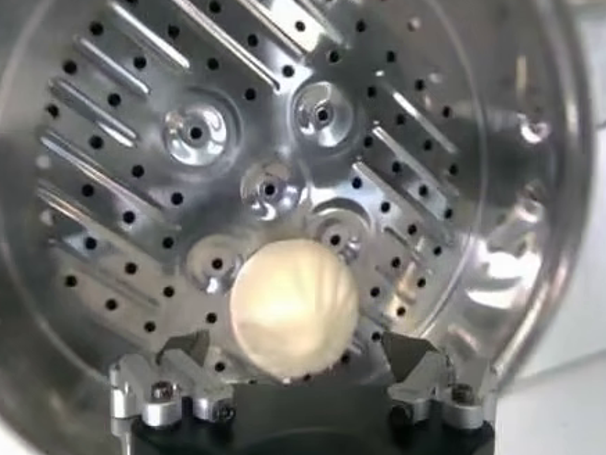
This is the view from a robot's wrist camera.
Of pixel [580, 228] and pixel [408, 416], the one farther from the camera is pixel [580, 228].
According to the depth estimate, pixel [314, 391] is 6.5 inches from the camera.
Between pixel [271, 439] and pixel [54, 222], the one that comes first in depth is pixel [271, 439].
